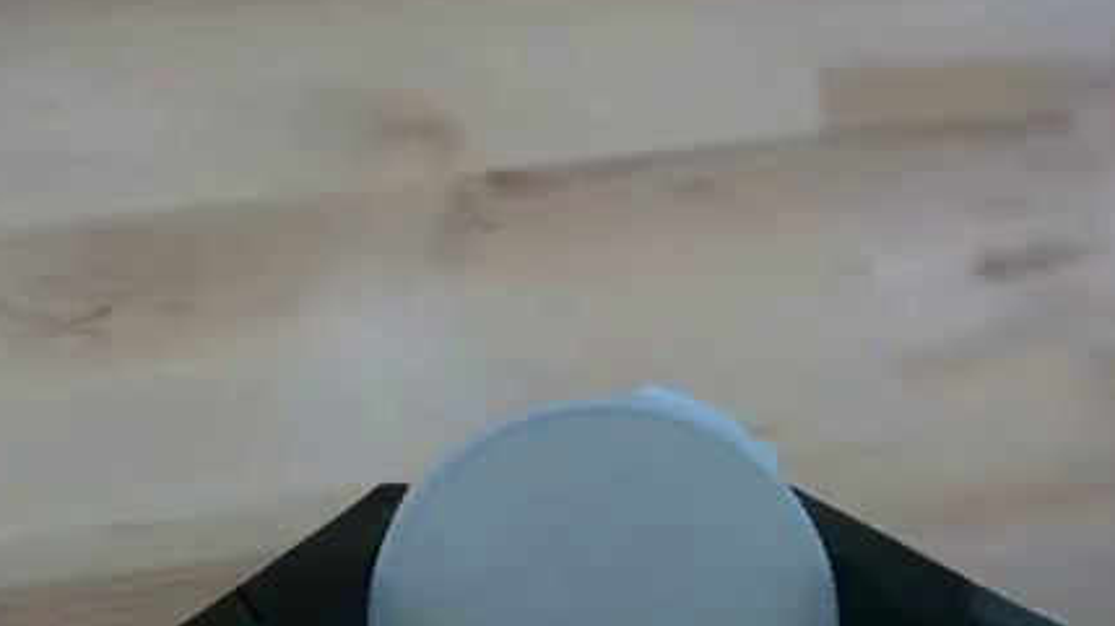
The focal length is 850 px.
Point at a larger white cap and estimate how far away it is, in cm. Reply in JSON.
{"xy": [604, 606], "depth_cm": 8.2}
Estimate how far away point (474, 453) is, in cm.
8.5
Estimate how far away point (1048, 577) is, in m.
0.267
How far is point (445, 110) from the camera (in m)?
0.265
